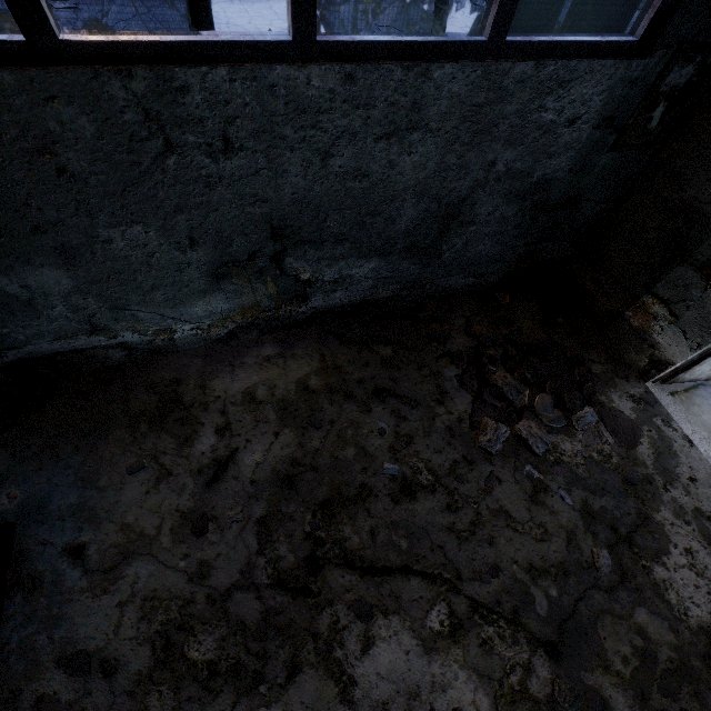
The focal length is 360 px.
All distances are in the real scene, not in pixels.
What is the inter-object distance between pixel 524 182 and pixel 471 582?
3705 mm

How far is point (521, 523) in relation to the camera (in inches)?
131

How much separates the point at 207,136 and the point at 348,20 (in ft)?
39.2

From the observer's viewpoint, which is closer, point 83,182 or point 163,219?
point 83,182

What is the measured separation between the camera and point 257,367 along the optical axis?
3955 mm

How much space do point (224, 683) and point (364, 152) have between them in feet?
13.2

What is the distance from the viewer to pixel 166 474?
327 centimetres

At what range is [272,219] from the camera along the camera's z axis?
2.94 meters

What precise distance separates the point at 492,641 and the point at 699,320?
369 cm

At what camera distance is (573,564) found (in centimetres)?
318

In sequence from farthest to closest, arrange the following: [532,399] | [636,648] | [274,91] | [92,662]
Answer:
[532,399] → [636,648] → [92,662] → [274,91]

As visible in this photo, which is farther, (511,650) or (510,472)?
(510,472)

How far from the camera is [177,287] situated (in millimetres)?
3219

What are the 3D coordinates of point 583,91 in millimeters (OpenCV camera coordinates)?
(1829, -2113, 2848)

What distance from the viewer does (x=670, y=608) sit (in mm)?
3070

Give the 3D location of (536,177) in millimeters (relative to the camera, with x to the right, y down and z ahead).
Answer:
(1750, -1728, 3445)

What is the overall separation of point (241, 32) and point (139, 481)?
11.4 ft

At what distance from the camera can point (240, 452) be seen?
344 cm

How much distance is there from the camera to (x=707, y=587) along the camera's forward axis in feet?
10.5

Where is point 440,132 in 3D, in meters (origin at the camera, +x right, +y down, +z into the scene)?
(0.66, -1.73, 2.76)

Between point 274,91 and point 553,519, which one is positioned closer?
point 274,91

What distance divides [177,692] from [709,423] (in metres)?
5.94

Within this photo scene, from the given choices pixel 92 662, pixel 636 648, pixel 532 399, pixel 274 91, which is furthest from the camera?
pixel 532 399
